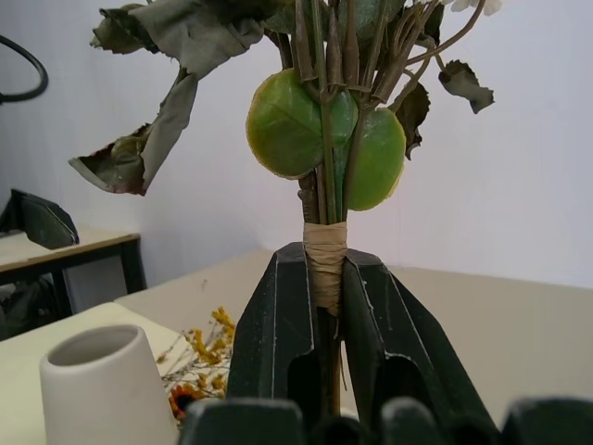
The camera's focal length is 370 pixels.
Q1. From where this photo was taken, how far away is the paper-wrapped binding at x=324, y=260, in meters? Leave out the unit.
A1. 0.087

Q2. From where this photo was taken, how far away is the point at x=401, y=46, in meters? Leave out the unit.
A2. 0.090

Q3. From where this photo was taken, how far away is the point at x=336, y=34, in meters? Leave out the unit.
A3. 0.080

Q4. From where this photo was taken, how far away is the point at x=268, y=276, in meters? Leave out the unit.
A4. 0.079

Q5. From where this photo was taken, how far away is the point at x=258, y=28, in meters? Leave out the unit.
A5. 0.078

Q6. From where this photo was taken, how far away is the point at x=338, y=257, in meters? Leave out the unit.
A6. 0.087

